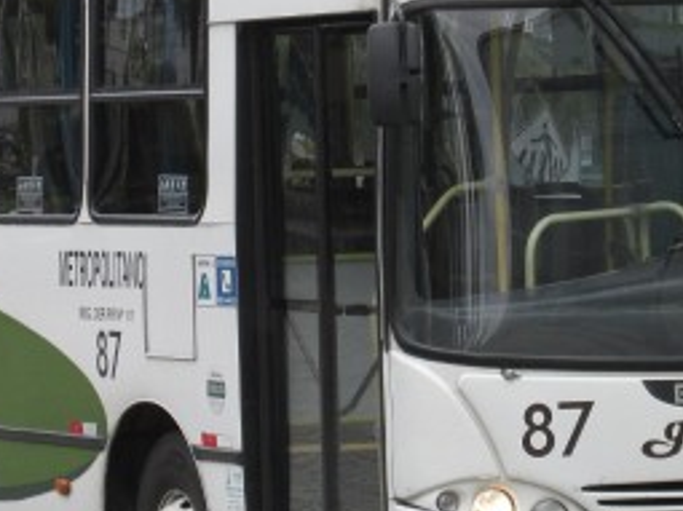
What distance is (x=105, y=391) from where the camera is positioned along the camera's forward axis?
41.1 ft

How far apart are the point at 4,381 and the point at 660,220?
11.7ft

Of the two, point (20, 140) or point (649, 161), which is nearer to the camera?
point (649, 161)

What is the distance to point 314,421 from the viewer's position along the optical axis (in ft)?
37.3

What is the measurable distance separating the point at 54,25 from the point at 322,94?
2.01 meters

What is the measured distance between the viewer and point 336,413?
36.9 ft

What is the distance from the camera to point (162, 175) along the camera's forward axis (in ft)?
40.1

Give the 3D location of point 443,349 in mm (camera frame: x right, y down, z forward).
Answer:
(314, 289, 10567)

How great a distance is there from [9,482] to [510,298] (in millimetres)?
3331

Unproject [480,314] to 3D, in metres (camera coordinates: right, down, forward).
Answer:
(0.43, 0.18, 10.57)

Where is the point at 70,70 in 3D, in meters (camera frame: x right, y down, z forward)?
(-1.02, -0.70, 12.86)

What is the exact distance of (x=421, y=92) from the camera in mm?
10600

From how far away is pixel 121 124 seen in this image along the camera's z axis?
1253 cm

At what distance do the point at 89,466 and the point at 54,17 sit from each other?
1744 mm

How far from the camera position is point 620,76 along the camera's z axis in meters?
10.7

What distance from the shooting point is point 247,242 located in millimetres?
11675

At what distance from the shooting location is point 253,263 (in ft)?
38.2

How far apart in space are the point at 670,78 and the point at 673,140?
0.20 m

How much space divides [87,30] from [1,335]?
4.34 ft

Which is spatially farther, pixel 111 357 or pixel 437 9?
pixel 111 357

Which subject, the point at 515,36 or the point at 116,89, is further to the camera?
the point at 116,89
